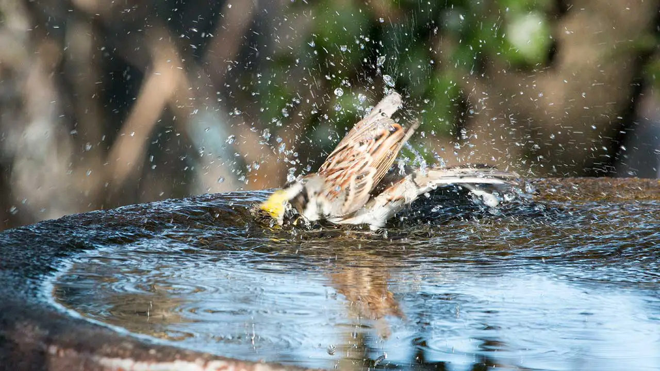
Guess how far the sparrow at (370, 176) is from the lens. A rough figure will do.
About 59cm from the camera.

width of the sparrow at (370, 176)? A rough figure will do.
About 6cm.

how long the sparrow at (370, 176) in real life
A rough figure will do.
14cm or so.

